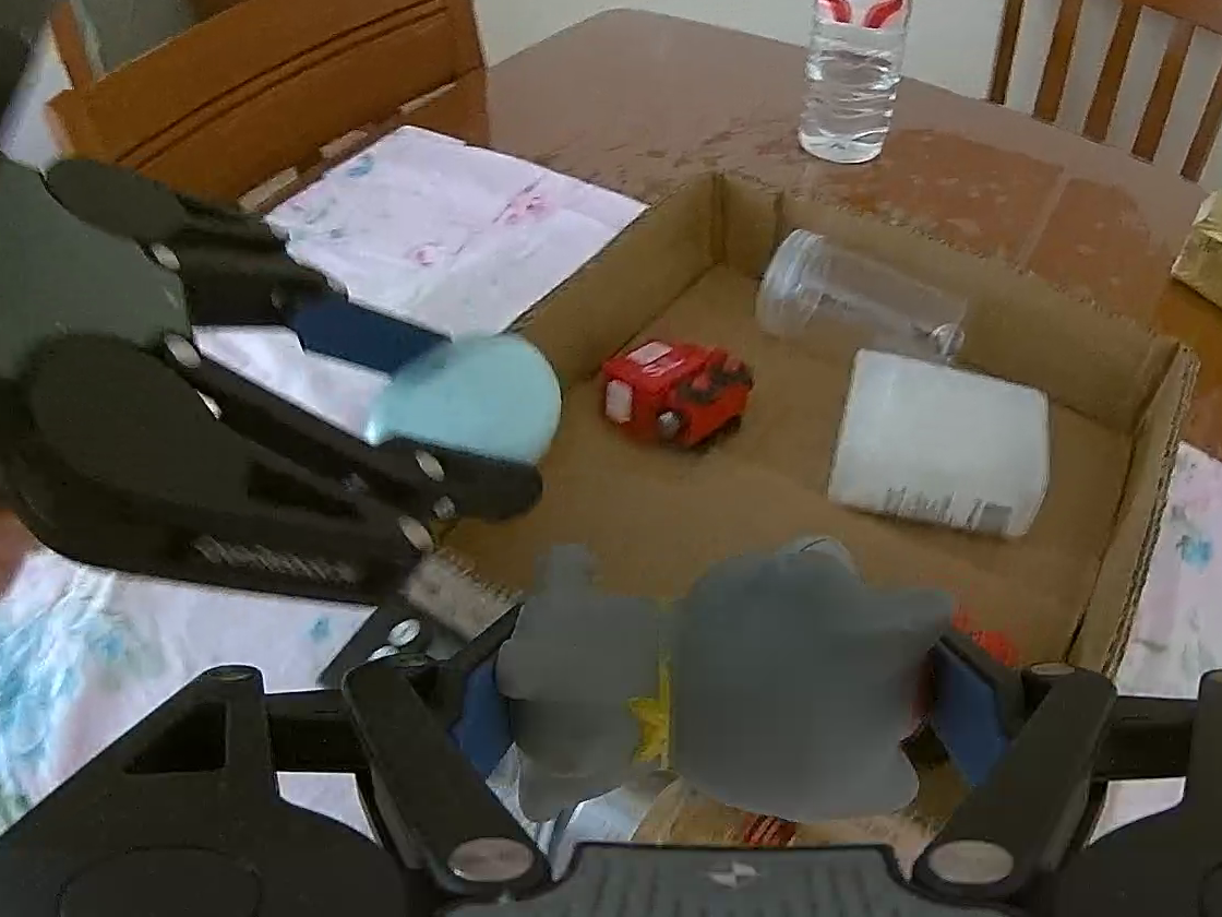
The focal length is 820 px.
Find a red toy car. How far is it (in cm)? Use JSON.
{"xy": [679, 394], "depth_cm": 32.7}
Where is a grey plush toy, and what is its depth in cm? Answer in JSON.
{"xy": [775, 690], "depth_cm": 11.7}
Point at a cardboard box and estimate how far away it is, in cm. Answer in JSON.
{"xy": [654, 513], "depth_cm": 32.7}
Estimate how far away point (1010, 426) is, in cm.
30.9
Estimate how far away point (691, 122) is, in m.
0.571
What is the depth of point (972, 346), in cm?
38.2
